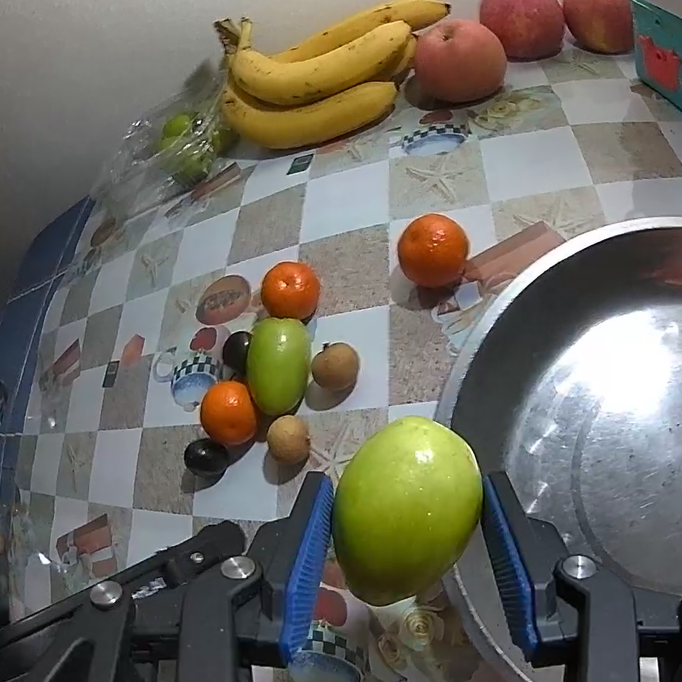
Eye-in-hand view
**For the large green fruit at pixel column 406, row 511, the stationary target, which direction must the steel bowl at pixel column 672, row 392 be moved horizontally in the image?**
left

**To get to the large green fruit at pixel column 406, row 511, which way along the depth axis does the steel bowl at pixel column 672, row 392 move, closer to the camera or farther from it?**
closer

**On the screen, to get to the large green fruit at pixel column 406, row 511, which vertical direction does the steel bowl at pixel column 672, row 392 need to take?**
down

**Does the large green fruit at pixel column 406, row 511 measure narrower than 2 cm? True or false?**
false

